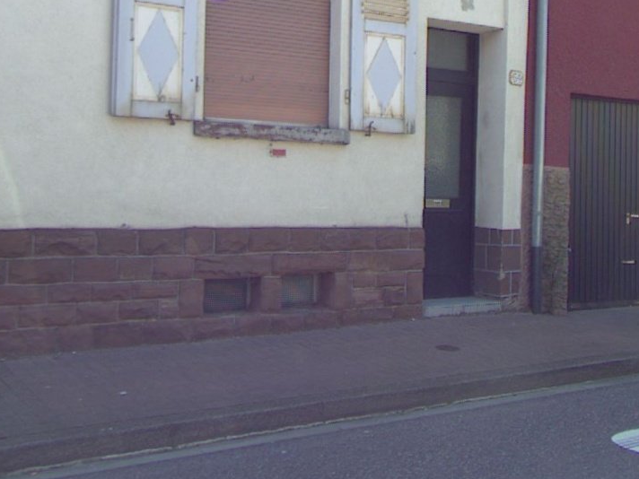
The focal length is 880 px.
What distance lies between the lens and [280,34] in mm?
7357

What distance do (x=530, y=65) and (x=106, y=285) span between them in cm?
469

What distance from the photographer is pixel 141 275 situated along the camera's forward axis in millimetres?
6614

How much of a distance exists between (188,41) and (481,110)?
3296mm

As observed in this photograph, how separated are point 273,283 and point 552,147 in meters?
3.41

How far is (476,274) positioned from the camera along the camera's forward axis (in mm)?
8858

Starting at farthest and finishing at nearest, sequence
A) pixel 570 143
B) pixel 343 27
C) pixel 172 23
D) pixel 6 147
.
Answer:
pixel 570 143
pixel 343 27
pixel 172 23
pixel 6 147

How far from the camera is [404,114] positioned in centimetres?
785

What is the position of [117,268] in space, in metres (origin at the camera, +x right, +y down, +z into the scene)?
(-1.50, 0.20, 6.50)

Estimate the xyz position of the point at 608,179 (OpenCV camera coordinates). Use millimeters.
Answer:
(3125, -649, 9867)

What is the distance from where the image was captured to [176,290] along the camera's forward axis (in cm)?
672

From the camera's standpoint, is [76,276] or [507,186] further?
[507,186]

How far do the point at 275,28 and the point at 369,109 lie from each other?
1084 millimetres

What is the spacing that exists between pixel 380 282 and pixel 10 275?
324 centimetres

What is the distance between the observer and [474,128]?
28.9 feet

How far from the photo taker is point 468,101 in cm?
877

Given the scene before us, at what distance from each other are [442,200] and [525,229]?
836 mm

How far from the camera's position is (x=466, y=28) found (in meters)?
8.73

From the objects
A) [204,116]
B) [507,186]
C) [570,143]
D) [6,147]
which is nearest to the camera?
[6,147]

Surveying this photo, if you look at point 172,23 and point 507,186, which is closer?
point 172,23

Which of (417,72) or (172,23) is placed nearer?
(172,23)

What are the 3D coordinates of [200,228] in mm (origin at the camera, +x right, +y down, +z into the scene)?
(-932, -89, 6844)

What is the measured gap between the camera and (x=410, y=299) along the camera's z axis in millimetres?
8083
